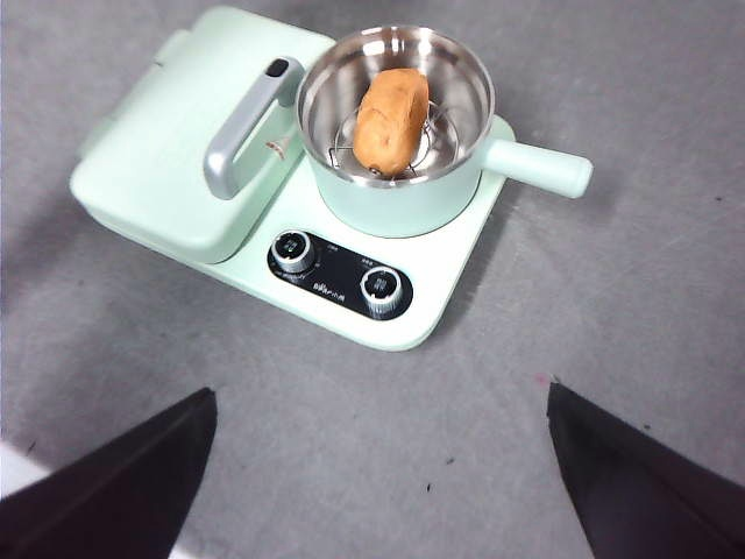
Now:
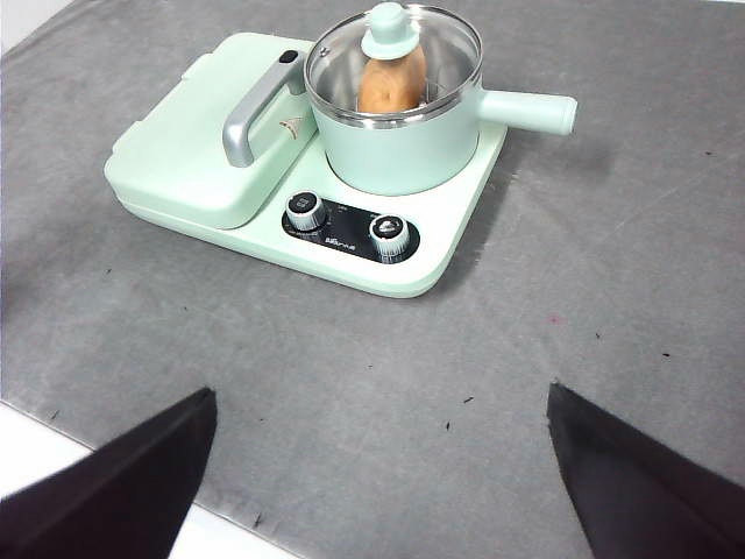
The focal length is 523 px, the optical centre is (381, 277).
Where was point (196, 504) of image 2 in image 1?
[178, 550]
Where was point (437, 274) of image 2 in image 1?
[427, 333]
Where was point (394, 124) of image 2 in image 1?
[392, 185]
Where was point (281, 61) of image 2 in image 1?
[268, 73]
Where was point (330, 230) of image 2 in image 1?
[318, 273]
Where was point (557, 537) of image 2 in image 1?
out of view
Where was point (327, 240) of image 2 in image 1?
[315, 286]
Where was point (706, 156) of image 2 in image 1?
[715, 202]
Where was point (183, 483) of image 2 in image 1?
on the gripper
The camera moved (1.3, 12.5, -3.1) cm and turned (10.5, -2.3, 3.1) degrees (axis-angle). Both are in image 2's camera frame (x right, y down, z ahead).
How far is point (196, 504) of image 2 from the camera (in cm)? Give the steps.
Same point in image 1: (178, 550)
Lens distortion: small
Without the rotation = (178, 550) rotated by (-10.5, 2.3, -3.1) degrees = (197, 693)
Disparity in y = 693 - 504 = 189 px
Pixels from centre = 693 - 277 = 416 px
Depth = (focal length × move down - pixels from centre × move ahead) / disparity = (523 × 12.5 - 416 × (-3.1)) / 189 = (6537.5 - (-1289.6)) / 189 = 7827.1 / 189 = 41.4 cm
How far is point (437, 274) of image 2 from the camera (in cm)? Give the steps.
Same point in image 1: (427, 333)
Lens distortion: small
Without the rotation = (427, 333) rotated by (-10.5, 2.3, -3.1) degrees = (456, 430)
Disparity in y = 430 - 274 = 156 px
Pixels from centre = 430 - 277 = 153 px
Depth = (focal length × move down - pixels from centre × move ahead) / disparity = (523 × 12.5 - 153 × (-3.1)) / 156 = (6537.5 - (-474.3)) / 156 = 7011.8 / 156 = 44.9 cm
